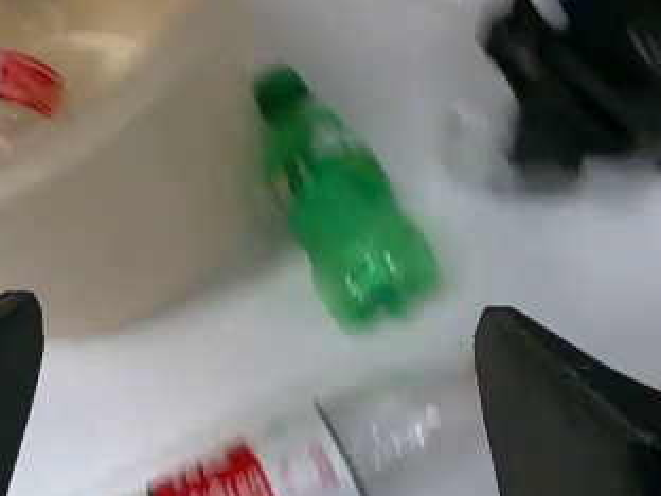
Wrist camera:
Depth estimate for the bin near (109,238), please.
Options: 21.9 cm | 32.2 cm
32.2 cm
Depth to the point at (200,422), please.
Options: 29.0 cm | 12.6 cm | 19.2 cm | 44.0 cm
44.0 cm
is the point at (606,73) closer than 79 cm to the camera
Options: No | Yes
Yes
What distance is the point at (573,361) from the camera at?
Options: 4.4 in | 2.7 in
4.4 in
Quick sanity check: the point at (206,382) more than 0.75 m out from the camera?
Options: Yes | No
No
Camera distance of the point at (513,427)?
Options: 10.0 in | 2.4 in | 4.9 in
4.9 in
